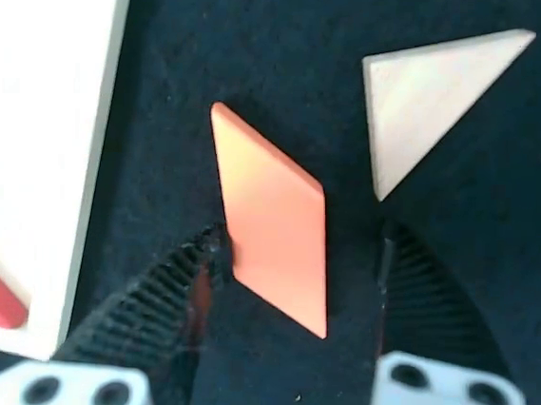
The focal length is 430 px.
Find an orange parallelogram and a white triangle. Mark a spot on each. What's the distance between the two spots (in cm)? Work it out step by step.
Orange parallelogram: at (274, 201), depth ≈ 10.9 cm
White triangle: at (421, 88), depth ≈ 9.6 cm
Difference in the image plane ≈ 4.1 cm
Depth difference = 10.9 - 9.6 = 1.3 cm
Distance = √(difference in the image plane² + depth difference²) = √(4.1² + 1.3²) = 4.3 cm
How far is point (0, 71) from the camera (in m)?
0.102
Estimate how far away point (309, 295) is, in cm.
12.1
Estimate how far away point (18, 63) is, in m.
0.101
